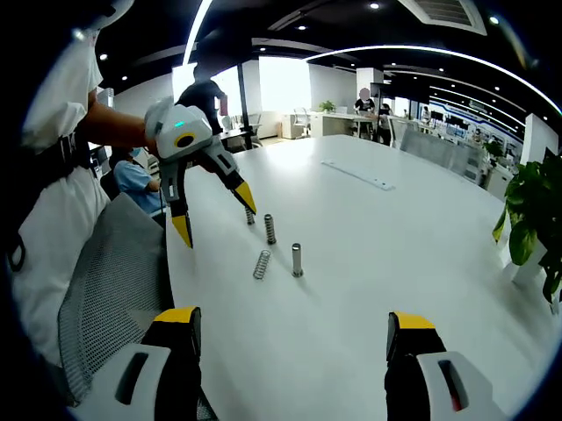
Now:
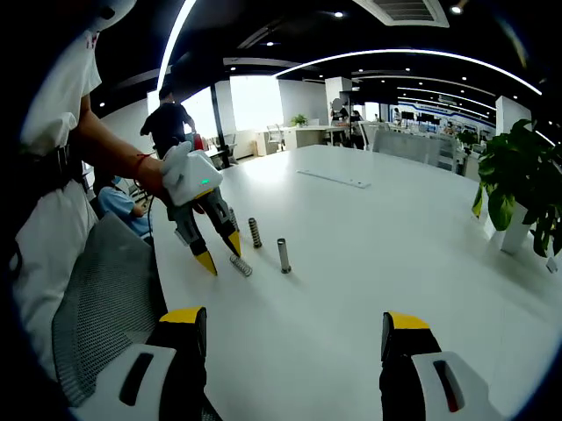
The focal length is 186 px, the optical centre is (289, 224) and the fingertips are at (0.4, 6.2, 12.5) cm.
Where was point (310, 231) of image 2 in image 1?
[327, 232]
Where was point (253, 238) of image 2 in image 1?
[267, 234]
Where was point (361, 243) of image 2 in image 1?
[377, 253]
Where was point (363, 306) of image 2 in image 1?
[370, 320]
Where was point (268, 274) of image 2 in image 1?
[279, 274]
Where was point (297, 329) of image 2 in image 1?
[301, 336]
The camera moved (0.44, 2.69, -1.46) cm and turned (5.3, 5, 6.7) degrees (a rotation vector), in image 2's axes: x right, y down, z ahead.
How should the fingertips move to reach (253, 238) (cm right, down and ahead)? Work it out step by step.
Match in image 1: (267, 234)
Lens distortion: small
Without the rotation = (267, 234) rotated by (-5.3, -5, -6.7) degrees = (252, 255)
Disparity in y = 255 − 238 = 17 px
Pixels from centre = 255 − 224 = 31 px
Depth = (focal length × move down − pixels from centre × move ahead) / disparity = (186 × 2.69 − 31 × (-1.46)) / 17 = (500.34 − (-45.26)) / 17 = 545.6 / 17 = 32.1 cm
Right of the camera = (x − centre x) × depth / focal length = (253 − 289) × 32.1 / 186 = -6.2 cm
Down from the camera = (y − centre y) × depth / focal length = (238 − 224) × 32.1 / 186 = 2.4 cm
Offset = (right, down, depth) − fingertips = (-6.2, 2.4, 32.1) − (0.4, 6.2, 12.5) = (-6.6, -3.8, 19.6) cm
If I closed now, would that point be between the fingertips? no
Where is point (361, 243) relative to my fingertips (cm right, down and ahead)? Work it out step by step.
Match in image 1: (377, 253)
Lens distortion: small
Without the rotation = (377, 253) rotated by (-5.3, -5, -6.7) degrees = (363, 260)
Disparity in y = 260 − 243 = 17 px
Pixels from centre = 260 − 224 = 36 px
Depth = (focal length × move down − pixels from centre × move ahead) / disparity = (186 × 2.69 − 36 × (-1.46)) / 17 = (500.34 − (-52.56)) / 17 = 552.9 / 17 = 32.5 cm
Right of the camera ≈ 13.3 cm
Down from the camera ≈ 3.6 cm
Offset = (right, down, depth) − fingertips = (13.3, 3.6, 32.5) − (0.4, 6.2, 12.5) = (12.9, -2.6, 20.0) cm
If I closed now, would that point be between the fingertips? no
